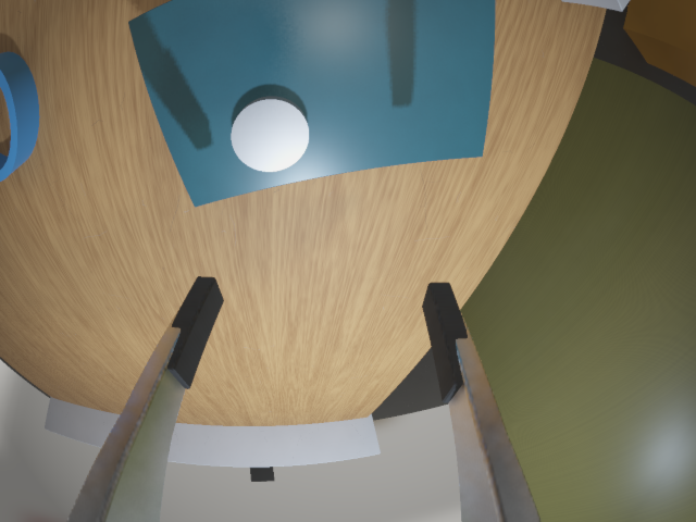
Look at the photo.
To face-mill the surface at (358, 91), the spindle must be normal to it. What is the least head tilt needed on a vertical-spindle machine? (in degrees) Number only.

0

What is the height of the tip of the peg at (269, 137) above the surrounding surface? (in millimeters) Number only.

8

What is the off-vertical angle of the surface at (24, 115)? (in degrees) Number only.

0

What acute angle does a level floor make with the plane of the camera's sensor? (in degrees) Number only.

46

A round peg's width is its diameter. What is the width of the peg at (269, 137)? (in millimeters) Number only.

36

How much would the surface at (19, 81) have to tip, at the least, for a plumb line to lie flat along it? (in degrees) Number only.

0

